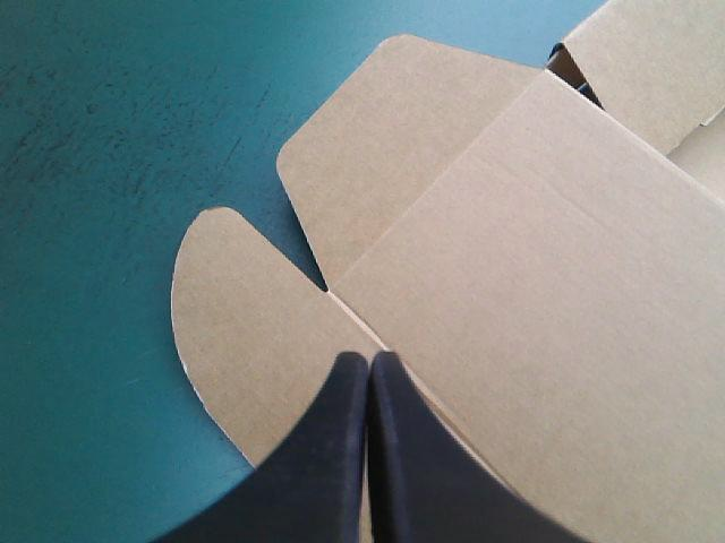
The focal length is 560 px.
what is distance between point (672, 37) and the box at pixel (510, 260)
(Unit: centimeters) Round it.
18 cm
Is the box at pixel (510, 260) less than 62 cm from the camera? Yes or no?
Yes
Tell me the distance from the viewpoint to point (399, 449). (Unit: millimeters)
81 mm
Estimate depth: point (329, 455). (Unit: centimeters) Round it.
8 cm
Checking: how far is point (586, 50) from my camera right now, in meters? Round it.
0.33 m
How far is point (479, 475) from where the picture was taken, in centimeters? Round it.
8 cm
